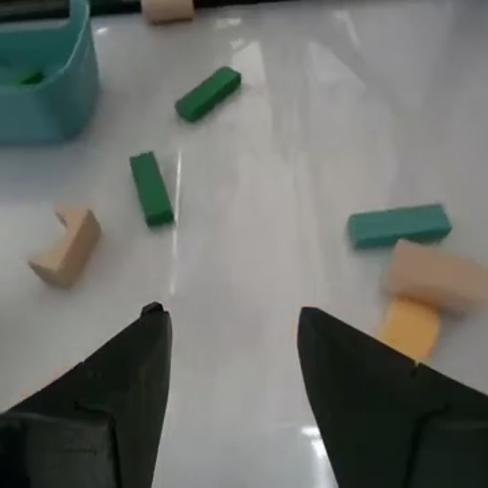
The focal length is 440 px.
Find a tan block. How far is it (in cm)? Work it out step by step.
Location: (431, 277)
Opposite edges: (432, 304), (448, 252)
Apparent span = √((448 − 432)² + (304 − 252)²) = 54 px
Actual span ≈ 3.7 cm
Distance from the camera = focal length × actual span / apparent span = 440 × 3.7 / 54 = 30.1 cm
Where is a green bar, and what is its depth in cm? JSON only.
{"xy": [155, 201], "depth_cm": 38.1}
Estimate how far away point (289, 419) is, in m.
0.292
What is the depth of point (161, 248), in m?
0.371
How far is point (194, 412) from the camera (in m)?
0.301
